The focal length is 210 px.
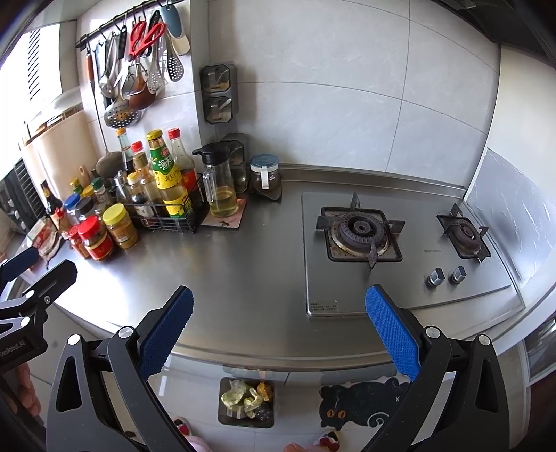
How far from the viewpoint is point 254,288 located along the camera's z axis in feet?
1.38

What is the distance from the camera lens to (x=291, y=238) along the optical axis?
0.52 meters

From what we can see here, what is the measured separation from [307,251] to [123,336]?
0.44 metres

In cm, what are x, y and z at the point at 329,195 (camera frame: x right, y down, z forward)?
(16.2, -10.4, 64.4)

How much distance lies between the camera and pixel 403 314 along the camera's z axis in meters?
0.08

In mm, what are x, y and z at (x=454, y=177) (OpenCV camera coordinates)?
(750, -218, 660)

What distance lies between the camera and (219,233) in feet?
1.75

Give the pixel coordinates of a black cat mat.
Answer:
(358, 405)

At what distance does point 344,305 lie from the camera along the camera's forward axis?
376 millimetres

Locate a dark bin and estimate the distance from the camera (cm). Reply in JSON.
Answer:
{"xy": [246, 401], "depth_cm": 58.0}

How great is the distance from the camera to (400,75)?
0.45 metres

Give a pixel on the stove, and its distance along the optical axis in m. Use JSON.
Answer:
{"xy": [399, 250], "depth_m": 0.470}

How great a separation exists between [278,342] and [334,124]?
61.0 cm

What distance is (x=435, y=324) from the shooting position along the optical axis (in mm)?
332

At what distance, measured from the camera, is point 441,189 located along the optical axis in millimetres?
681

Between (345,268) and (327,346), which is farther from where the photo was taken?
(345,268)

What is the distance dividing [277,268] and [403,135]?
601 millimetres

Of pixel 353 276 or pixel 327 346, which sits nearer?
pixel 327 346

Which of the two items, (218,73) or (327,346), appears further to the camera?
(218,73)

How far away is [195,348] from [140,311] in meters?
0.15
